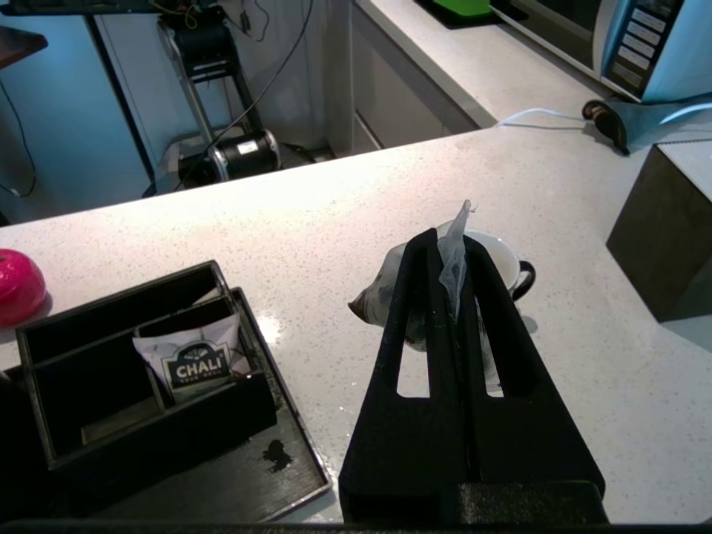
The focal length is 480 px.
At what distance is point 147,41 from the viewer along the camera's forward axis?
1538 millimetres

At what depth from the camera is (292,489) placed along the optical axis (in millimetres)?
400

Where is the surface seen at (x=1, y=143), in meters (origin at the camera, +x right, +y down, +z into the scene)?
(-1.079, -0.377, 1.564)

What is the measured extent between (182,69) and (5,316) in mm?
1006

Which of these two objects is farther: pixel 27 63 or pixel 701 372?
pixel 27 63

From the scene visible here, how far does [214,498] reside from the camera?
1.305 ft

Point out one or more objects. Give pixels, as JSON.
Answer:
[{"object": "tea bag", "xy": [375, 293]}]

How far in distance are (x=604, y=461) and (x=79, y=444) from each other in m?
0.45

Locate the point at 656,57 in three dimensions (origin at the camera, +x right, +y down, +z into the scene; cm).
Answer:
(45.0, -31.5, 68.0)

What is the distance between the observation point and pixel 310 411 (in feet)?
1.48

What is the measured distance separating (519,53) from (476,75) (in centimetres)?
13.8

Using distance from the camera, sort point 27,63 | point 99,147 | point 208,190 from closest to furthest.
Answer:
1. point 208,190
2. point 27,63
3. point 99,147

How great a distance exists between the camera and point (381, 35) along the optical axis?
1158 mm

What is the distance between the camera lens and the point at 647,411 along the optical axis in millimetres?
435

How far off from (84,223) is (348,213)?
1.061 feet

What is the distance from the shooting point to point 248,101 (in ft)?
4.60

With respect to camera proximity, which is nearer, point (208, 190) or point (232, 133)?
point (208, 190)

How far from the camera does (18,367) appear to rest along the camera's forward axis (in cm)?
47.1
